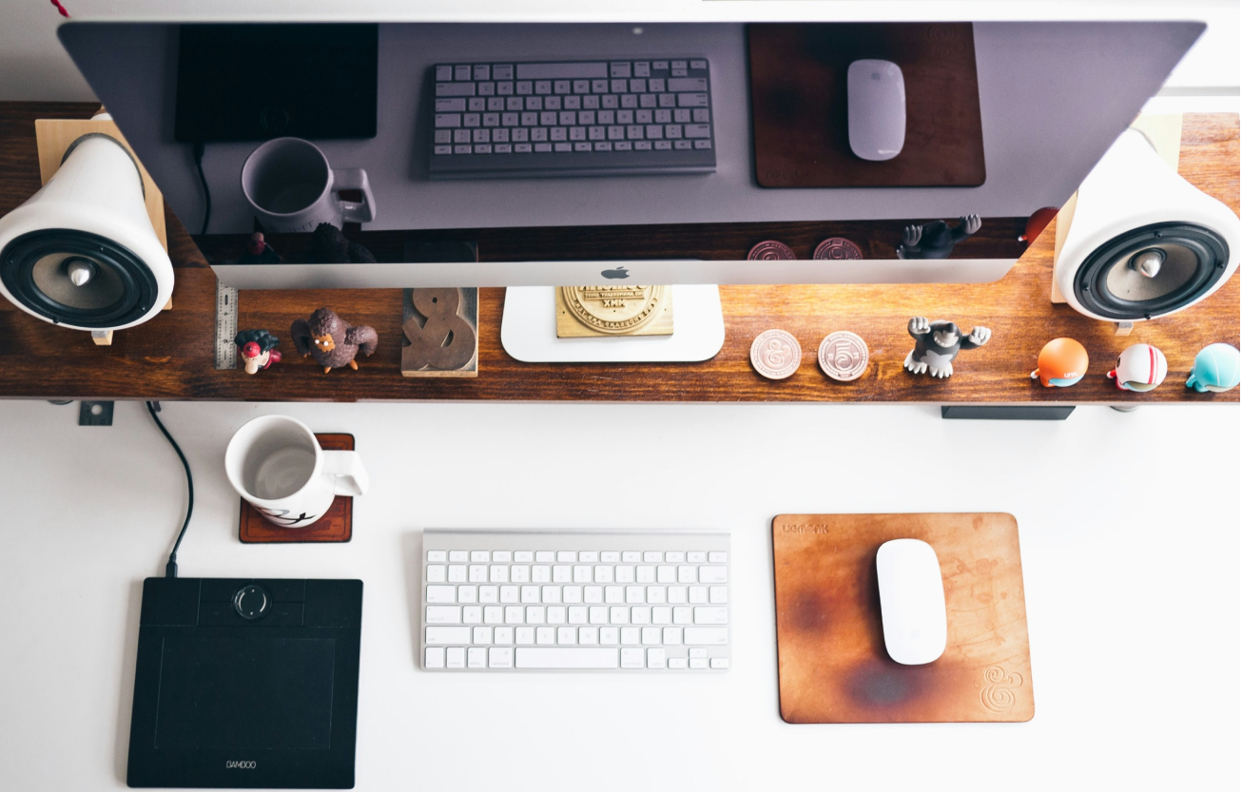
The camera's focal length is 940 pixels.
<question>So how far away from us is the white wireless keyboard at x=575, y=600 in this picture?
a: 141.6 cm
b: 52.9 cm
c: 32.3 cm
d: 86.5 cm</question>
<answer>d</answer>
<question>depth of the imac monitor
a: 130.6 cm
b: 62.0 cm</question>
<answer>b</answer>
<question>What's the z-distance of point x=318, y=69 from the camera?
a: 60.2 cm
b: 31.0 cm
c: 116.7 cm</question>
<answer>a</answer>
<question>How far does point x=1150, y=520 lie from the point of view of this shot?
a: 46.7 cm
b: 12.9 cm
c: 88.6 cm
d: 24.6 cm</question>
<answer>c</answer>
<question>From the camera, how far is point x=482, y=50?
a: 60.4 cm
b: 33.7 cm
c: 193.8 cm
d: 108.2 cm</question>
<answer>a</answer>
<question>How far away from the viewer does point x=144, y=345 sit?
a: 21.0 cm
b: 51.1 cm
c: 32.7 cm
d: 79.8 cm</question>
<answer>d</answer>
